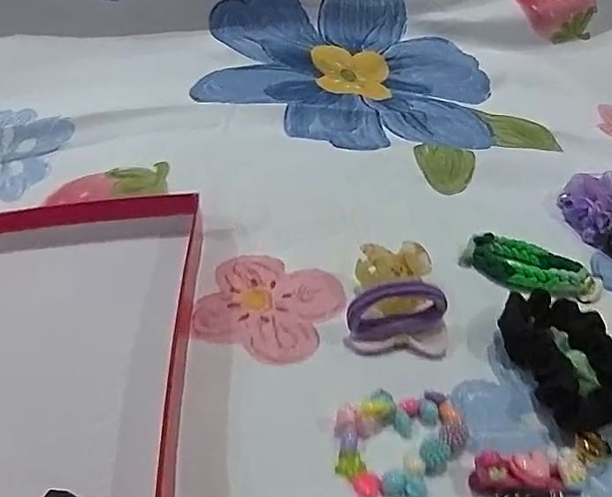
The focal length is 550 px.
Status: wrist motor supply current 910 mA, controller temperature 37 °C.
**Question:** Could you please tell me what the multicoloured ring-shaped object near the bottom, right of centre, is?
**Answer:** It is a beaded bracelet or hair band made of pastel beads.

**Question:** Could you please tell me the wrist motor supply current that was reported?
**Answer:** 910 mA

**Question:** Check which of point (558, 127) and point (13, 320) is farther from the camera.
**Answer:** Point (558, 127)

**Question:** I need to know: is point (611, 89) nearer the camera than the empty red-rimmed tray near (184, 296) is? Yes or no?
**Answer:** No

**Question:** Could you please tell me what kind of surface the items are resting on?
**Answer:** A white cloth with a painted-style flower and strawberry print

**Question:** is point (147, 431) further away than 14 centimeters from cam
Yes or no?
**Answer:** Yes

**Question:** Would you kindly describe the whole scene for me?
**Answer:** A white cloth printed with blue and pink flowers and strawberries is spread out beneath several small accessories. On the right are colourful hair accessories, including a black scrunchie, a green braided band and a purple hair tie, along with a ring of pastel beads. On the left is part of an open, shallow box with a red rim and a pale interior.

